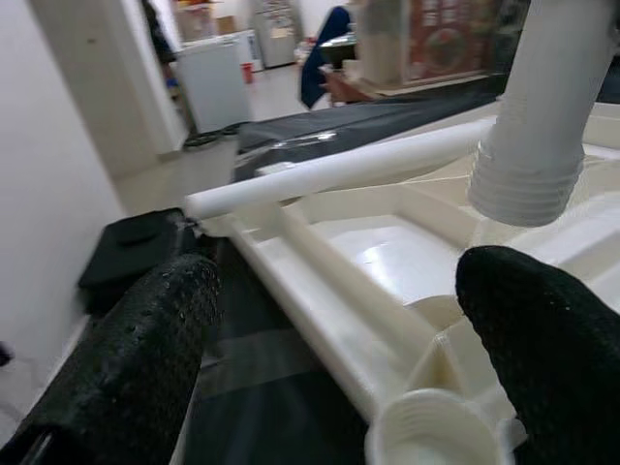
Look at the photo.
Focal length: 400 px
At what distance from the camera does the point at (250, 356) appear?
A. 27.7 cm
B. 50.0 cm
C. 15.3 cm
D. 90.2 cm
A
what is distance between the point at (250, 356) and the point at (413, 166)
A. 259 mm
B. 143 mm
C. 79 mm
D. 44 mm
A
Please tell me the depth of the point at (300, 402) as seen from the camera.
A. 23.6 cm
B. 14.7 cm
A
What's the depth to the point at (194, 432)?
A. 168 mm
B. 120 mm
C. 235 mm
C
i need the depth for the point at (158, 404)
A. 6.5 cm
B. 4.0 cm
A
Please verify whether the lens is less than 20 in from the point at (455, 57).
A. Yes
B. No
B
